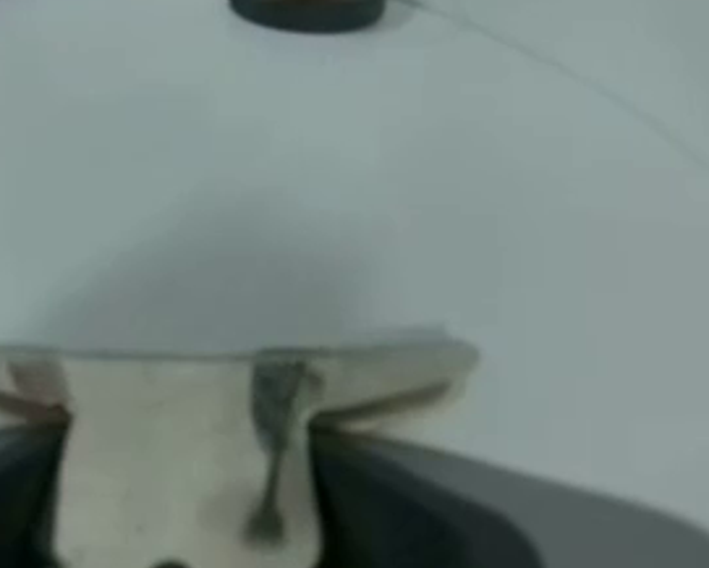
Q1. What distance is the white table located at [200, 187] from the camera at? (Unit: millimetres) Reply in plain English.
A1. From where the picture was taken, the white table located at [200, 187] is about 168 mm away.

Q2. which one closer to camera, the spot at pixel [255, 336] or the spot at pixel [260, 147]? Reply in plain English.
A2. Looking at the spot at pixel [255, 336] and the spot at pixel [260, 147], the camera sits closer to the spot at pixel [255, 336].

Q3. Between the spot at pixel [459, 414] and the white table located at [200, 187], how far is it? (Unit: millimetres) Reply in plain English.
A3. The real-world distance between the white table located at [200, 187] and the spot at pixel [459, 414] is approximately 141 mm.

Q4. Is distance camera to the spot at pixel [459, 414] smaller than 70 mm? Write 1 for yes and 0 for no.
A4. 0

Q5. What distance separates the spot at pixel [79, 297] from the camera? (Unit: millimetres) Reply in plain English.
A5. The camera sees the spot at pixel [79, 297] at a depth of 126 mm.

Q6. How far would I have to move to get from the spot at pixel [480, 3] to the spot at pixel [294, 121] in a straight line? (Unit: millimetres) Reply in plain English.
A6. From the spot at pixel [480, 3] to the spot at pixel [294, 121] it is 221 mm.

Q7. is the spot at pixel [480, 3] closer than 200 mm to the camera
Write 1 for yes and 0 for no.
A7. 0

